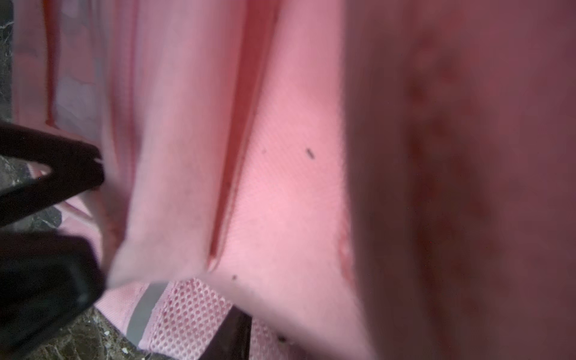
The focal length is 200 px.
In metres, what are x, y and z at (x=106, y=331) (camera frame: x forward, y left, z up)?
(0.185, 0.165, -0.125)

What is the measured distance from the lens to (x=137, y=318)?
10.8cm

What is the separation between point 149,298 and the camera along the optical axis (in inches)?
4.23

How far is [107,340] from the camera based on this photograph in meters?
0.184

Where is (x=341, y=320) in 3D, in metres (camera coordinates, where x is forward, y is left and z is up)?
(0.079, -0.022, -0.049)

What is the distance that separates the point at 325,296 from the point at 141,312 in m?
0.100

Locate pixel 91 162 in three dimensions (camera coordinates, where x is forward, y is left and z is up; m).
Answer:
(0.082, 0.079, 0.009)

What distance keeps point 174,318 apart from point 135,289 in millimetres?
27

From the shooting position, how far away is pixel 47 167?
0.072m

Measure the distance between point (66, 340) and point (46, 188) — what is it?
239mm

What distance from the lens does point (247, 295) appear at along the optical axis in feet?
0.288

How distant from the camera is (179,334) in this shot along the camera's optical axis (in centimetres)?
10.2

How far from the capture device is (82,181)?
81 millimetres

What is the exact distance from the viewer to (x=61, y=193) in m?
0.077

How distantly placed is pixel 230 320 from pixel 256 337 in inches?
0.83

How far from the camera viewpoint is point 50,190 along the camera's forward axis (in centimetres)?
7.4
